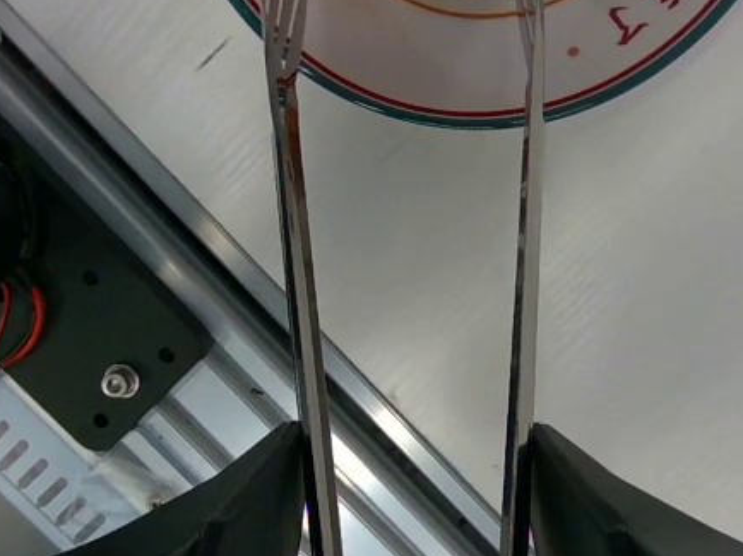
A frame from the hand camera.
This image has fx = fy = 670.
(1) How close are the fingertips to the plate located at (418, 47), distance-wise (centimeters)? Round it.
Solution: About 14 cm.
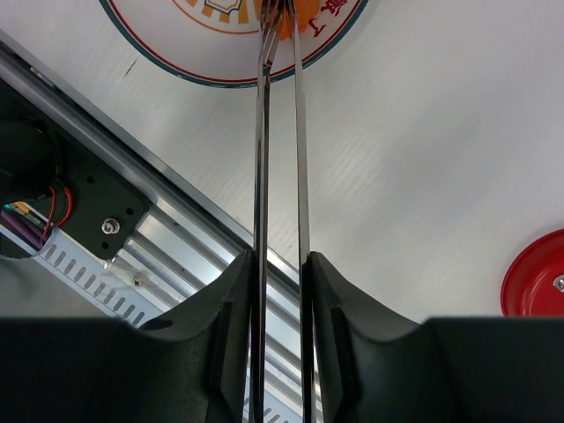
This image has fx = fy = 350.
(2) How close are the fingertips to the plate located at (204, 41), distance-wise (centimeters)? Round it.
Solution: About 18 cm.
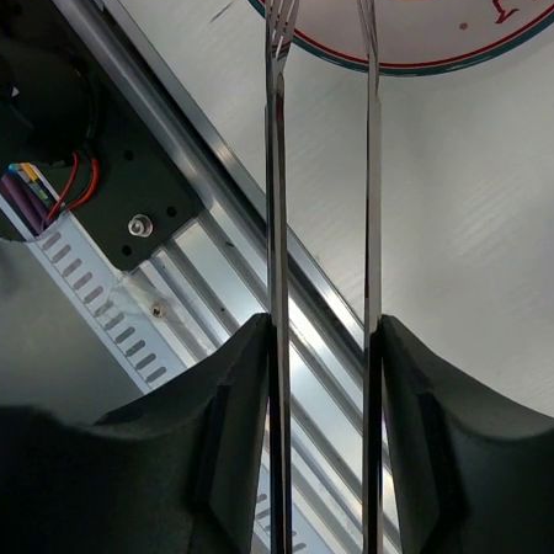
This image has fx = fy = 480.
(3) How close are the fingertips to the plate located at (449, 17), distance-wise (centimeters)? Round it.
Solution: About 17 cm.
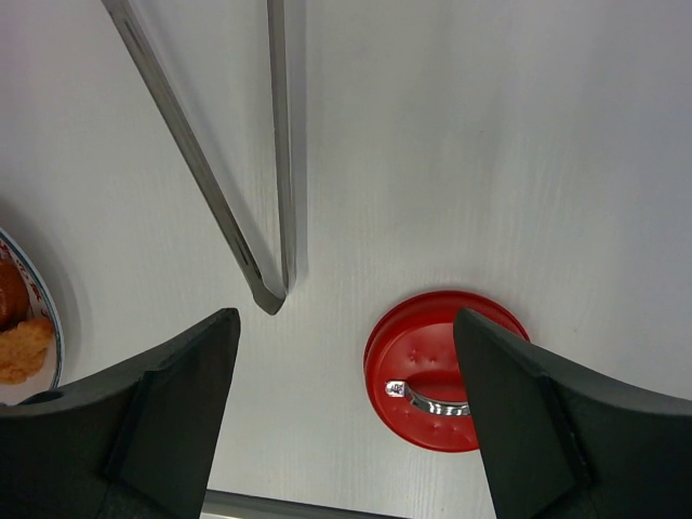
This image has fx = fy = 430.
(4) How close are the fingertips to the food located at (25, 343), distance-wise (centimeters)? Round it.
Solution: About 26 cm.
